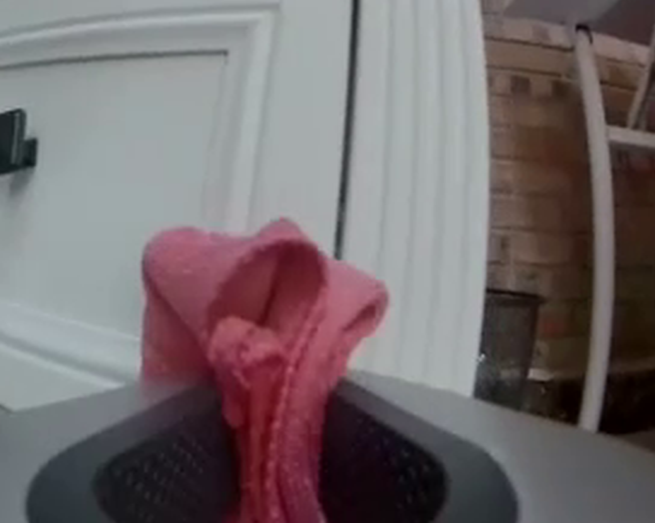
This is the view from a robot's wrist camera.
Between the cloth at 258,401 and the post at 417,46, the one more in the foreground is the cloth.
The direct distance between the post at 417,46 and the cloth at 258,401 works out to 14 cm.
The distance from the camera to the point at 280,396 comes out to 10 cm.
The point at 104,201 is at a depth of 13 cm.
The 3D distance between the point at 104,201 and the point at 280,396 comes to 11 cm.
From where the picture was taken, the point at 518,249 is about 61 cm away.
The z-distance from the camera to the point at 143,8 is 13 cm.
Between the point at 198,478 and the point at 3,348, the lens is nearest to the point at 198,478.
